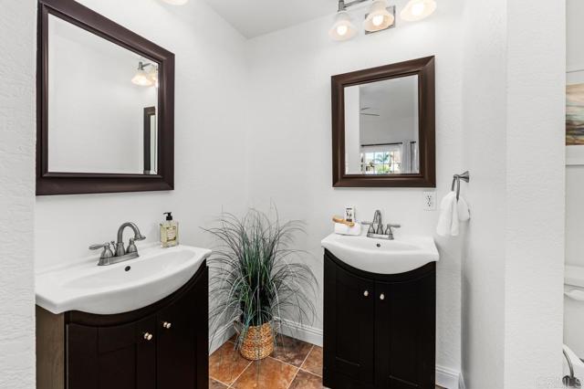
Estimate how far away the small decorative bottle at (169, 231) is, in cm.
124.2
